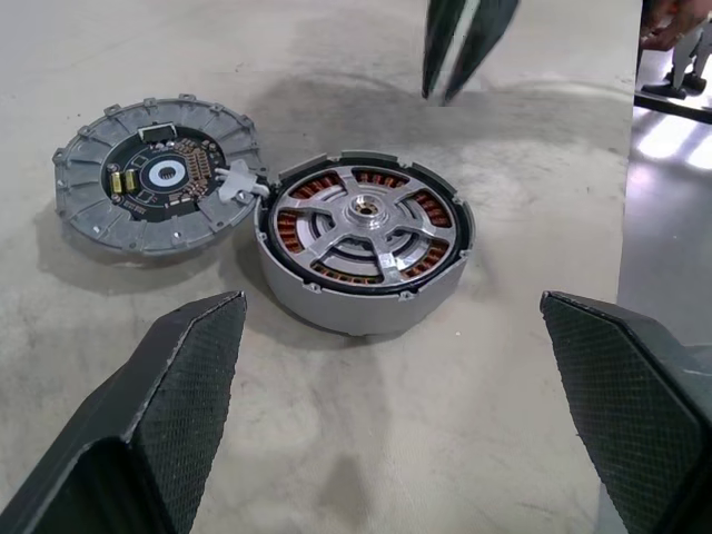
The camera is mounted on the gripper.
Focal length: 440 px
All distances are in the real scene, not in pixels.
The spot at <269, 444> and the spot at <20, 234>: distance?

The distance is about 166 mm.

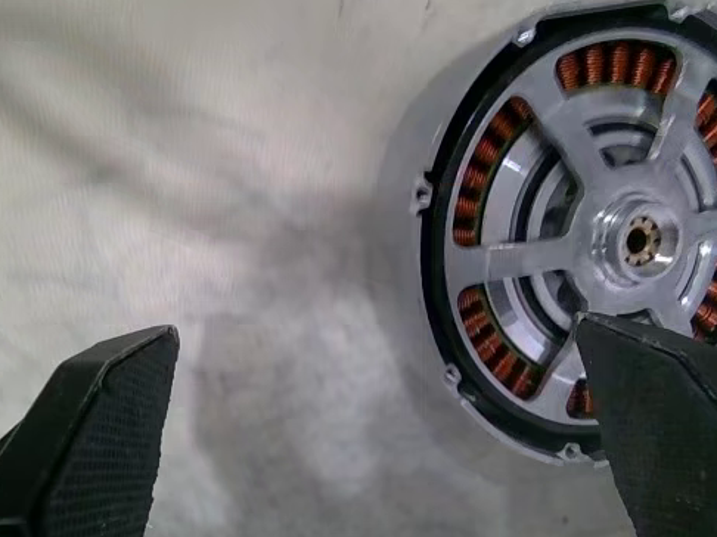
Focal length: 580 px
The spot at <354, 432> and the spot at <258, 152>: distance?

The distance is about 73 mm.

